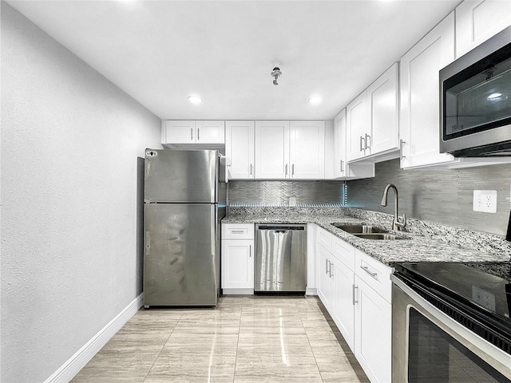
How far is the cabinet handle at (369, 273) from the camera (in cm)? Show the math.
Edge pixels: (359, 266), (378, 278)
Actual span ≈ 13.3 cm
Apparent span = √((378 − 359)² + (278 − 266)²) = 22 px
Focal length ≈ 270 px
Depth = focal length × actual span ÷ apparent span = 270 × 13.3 ÷ 22 = 163.2 cm
